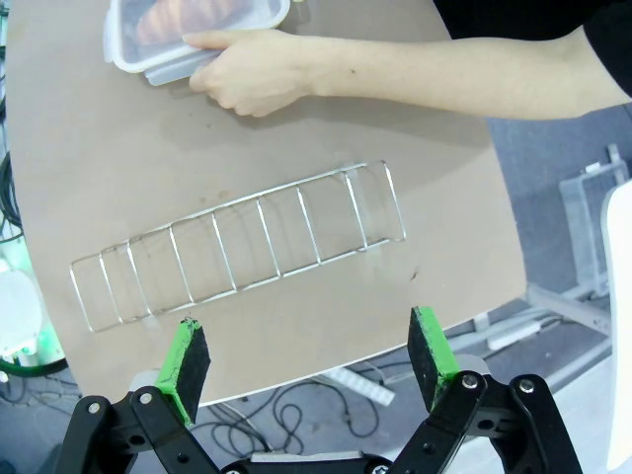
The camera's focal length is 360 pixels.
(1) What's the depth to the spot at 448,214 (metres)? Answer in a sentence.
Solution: Relative to the camera, the spot at 448,214 sits at a depth of 0.385 meters.
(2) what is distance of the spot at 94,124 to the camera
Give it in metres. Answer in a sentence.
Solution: The distance between the lens and the spot at 94,124 is 0.360 meters.
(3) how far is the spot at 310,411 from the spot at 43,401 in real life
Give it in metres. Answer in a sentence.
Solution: The real-world distance between the spot at 43,401 and the spot at 310,411 is approximately 1.333 meters.
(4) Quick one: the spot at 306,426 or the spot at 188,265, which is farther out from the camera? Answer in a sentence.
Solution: Of the spot at 188,265 and the spot at 306,426, the camera is farther from the spot at 306,426.
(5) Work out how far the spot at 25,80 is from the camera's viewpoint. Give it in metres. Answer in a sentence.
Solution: The spot at 25,80 has a depth from the camera of 0.348 meters.
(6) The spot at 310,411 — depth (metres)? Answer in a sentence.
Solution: The z-distance from the camera to the spot at 310,411 is 1.303 meters.
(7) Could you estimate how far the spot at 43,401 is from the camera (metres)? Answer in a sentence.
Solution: Measured from the camera, the spot at 43,401 is 1.284 meters away.
